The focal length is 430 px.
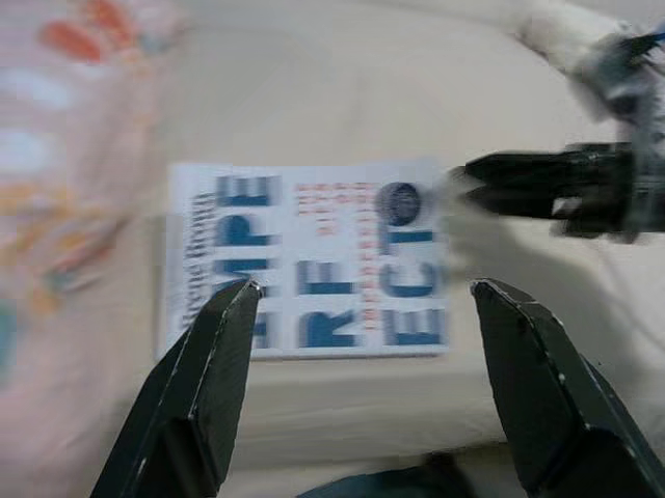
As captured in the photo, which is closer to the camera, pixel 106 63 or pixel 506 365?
pixel 506 365

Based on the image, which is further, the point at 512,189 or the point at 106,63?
the point at 106,63

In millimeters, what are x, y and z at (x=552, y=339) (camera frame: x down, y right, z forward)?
(17, 40, 79)

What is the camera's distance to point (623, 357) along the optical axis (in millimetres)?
316

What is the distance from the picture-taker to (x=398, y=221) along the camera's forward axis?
12.89 inches

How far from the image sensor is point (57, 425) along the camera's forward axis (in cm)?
22.3

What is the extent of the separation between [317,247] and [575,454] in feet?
0.840

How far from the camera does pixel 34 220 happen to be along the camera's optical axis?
0.836 feet

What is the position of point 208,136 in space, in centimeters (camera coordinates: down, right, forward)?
(-11.8, -13.5, 45.1)

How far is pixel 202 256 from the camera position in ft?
1.007

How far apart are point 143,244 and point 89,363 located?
0.367ft

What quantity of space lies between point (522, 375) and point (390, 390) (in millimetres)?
222

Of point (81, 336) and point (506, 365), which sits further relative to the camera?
point (81, 336)

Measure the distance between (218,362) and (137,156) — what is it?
0.372 metres

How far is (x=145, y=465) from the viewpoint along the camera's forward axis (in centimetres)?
6.1

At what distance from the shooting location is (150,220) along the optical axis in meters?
0.358

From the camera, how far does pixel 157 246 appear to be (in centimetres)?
33.9
